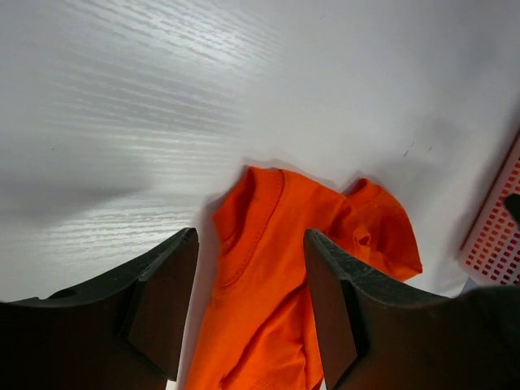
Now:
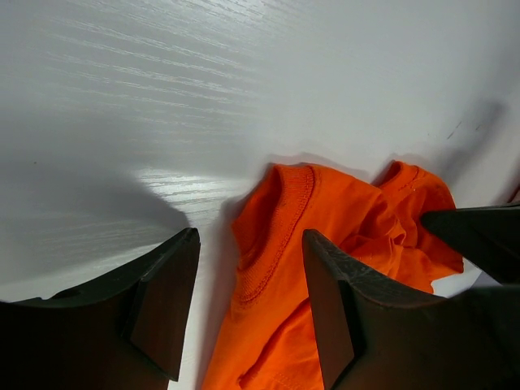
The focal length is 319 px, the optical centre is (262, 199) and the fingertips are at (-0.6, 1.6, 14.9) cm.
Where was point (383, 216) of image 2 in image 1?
[349, 219]
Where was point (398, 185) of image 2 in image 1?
[363, 199]
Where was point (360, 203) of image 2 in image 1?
[327, 206]
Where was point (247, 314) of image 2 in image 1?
[226, 300]
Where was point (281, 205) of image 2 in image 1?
[255, 201]
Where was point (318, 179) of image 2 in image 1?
[287, 180]
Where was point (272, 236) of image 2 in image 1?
[248, 228]
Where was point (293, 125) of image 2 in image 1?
[264, 134]
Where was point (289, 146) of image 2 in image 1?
[262, 152]
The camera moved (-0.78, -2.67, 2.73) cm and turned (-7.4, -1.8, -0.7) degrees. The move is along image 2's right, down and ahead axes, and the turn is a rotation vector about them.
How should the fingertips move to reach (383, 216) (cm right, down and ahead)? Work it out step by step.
Match in image 1: (349, 219)
Lens distortion: small
Without the rotation = (349, 219) rotated by (7.4, 1.8, 0.7) degrees = (360, 179)
Disparity in y = 179 - 216 = -37 px
Pixels from centre = 179 - 199 = -20 px
Depth = (focal length · move down - pixels from centre · move ahead) / disparity = (319 · (-2.67) - (-20) · 2.73) / (-37) = (-851.73 - (-54.6)) / (-37) = -797.13 / (-37) = 21.5 cm
Right of the camera = (x - centre x) · depth / focal length = (383 - 262) · 21.5 / 319 = 8.2 cm
Down from the camera = (y - centre y) · depth / focal length = (216 - 199) · 21.5 / 319 = 1.1 cm
Offset = (right, down, depth) - fingertips = (8.2, 1.1, 21.5) - (-0.6, 1.6, 14.9) = (8.8, -0.5, 6.6) cm
Would closing now pinch that exact spot? no
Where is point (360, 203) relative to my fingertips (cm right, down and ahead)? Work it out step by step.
Match in image 1: (327, 206)
Lens distortion: small
Without the rotation = (327, 206) rotated by (7.4, 1.8, 0.7) degrees = (338, 165)
Disparity in y = 165 - 203 = -38 px
Pixels from centre = 165 - 199 = -34 px
Depth = (focal length · move down - pixels from centre · move ahead) / disparity = (319 · (-2.67) - (-34) · 2.73) / (-38) = (-851.73 - (-92.82)) / (-38) = -758.91 / (-38) = 20.0 cm
Right of the camera = (x - centre x) · depth / focal length = (360 - 262) · 20.0 / 319 = 6.1 cm
Down from the camera = (y - centre y) · depth / focal length = (203 - 199) · 20.0 / 319 = 0.3 cm
Offset = (right, down, depth) - fingertips = (6.1, 0.3, 20.0) - (-0.6, 1.6, 14.9) = (6.7, -1.3, 5.1) cm
Would closing now pinch that exact spot? no
